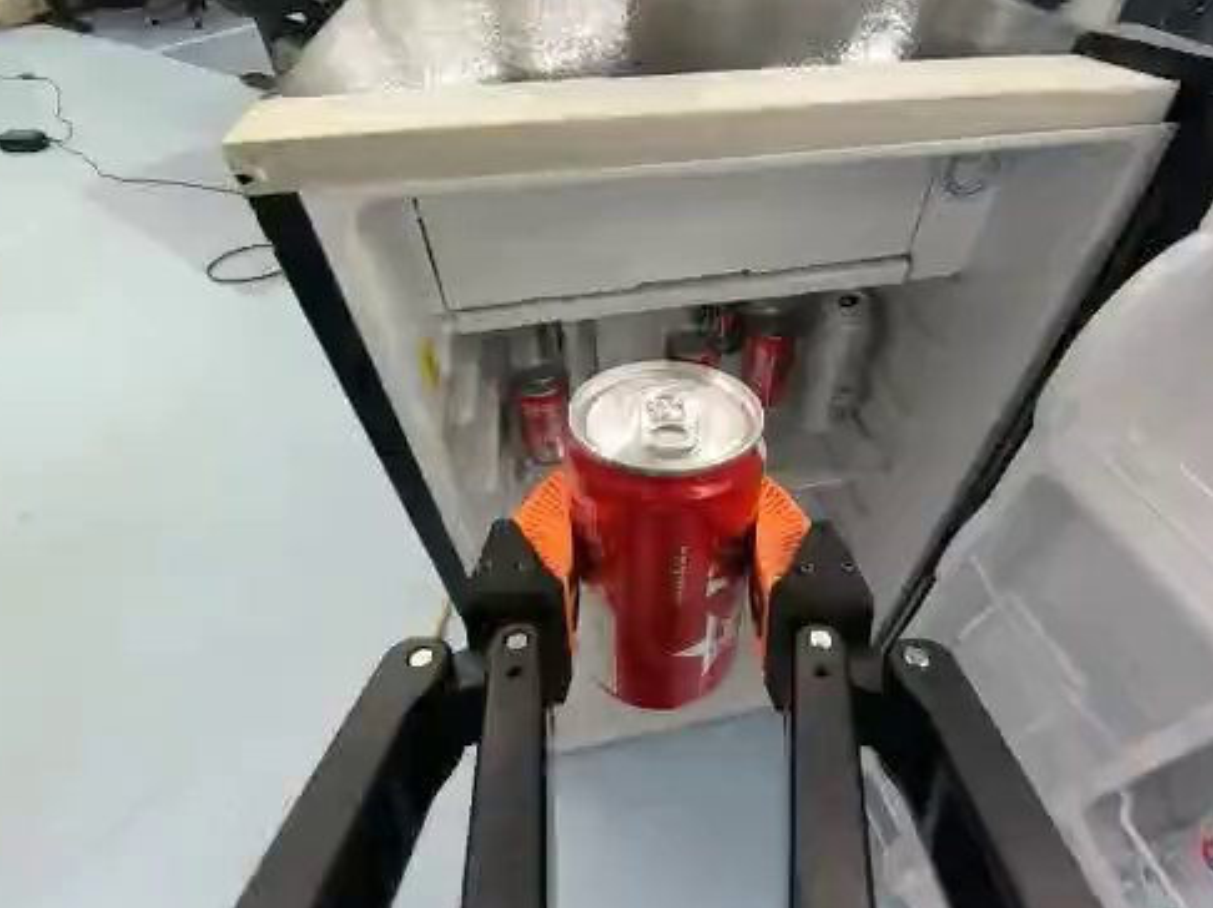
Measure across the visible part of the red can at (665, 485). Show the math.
True size ≈ 11.9 cm
Edge pixels: (665, 362), (665, 707)
Apparent size = 707 - 362 = 345 px
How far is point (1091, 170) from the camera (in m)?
0.335
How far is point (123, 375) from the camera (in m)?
1.299
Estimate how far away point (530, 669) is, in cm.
12.2
